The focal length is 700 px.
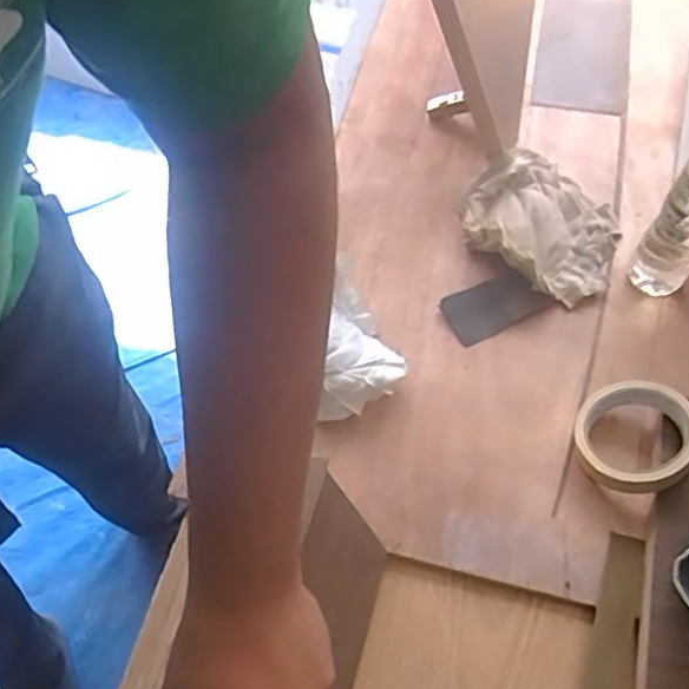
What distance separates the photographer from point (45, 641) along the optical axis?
950 millimetres

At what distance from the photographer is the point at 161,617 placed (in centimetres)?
53.1

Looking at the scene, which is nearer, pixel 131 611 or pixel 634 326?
pixel 634 326

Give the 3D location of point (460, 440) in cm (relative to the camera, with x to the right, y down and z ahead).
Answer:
(10.2, 8.7, 61.2)

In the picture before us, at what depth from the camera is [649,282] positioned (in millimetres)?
708

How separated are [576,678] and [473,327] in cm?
31.8

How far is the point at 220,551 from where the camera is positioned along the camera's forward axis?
357 mm

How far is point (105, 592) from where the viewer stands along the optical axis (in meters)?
1.129

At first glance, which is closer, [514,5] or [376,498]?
[376,498]

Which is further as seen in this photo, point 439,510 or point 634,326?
point 634,326

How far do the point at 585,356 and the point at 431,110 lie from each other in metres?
0.340

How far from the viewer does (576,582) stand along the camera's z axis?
1.792 ft

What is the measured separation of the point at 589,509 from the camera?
1.899ft

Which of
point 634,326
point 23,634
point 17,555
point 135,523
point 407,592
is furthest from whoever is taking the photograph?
point 17,555

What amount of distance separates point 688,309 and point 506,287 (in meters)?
0.177

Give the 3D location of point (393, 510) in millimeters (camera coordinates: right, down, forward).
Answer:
(41, 140, 572)

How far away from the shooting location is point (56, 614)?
1.087m

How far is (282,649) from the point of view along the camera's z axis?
35.0cm

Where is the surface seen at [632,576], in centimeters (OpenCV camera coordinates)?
(22.9, 18.5, 54.0)

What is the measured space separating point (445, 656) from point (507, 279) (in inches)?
14.23

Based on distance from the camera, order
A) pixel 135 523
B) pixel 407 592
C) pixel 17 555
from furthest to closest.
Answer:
pixel 17 555 > pixel 135 523 > pixel 407 592

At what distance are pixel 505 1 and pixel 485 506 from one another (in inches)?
25.91

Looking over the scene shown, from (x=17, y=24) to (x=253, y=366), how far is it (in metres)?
0.170
